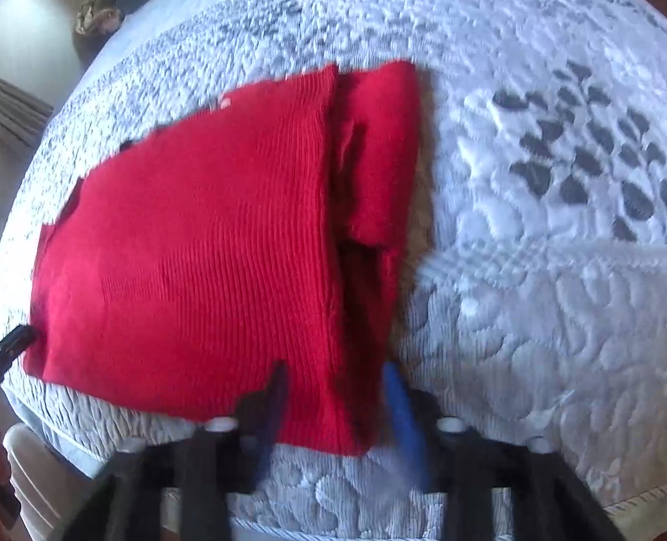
Is the spot at pixel (500, 324) more remote from the camera than the spot at pixel (262, 238)? -> no
Is the spot at pixel (251, 107) more remote from the camera than the narrow strip @ (376, 165)? -> yes
Is the spot at pixel (544, 129) more remote from the camera than the spot at pixel (138, 417)? -> no
Find the depth of the spot at pixel (307, 489). Give it in cm. Tell me briefly. -> Estimated at 13.3 centimetres.
please estimate depth for the spot at pixel (325, 460)
Give it in cm. Tell me briefly. -> About 13.7 centimetres from the camera.
What is the direct line distance between the narrow strip @ (376, 165) and the spot at pixel (500, 324), in cm? Tell me briefly. -> Best guess: 9.9 centimetres.
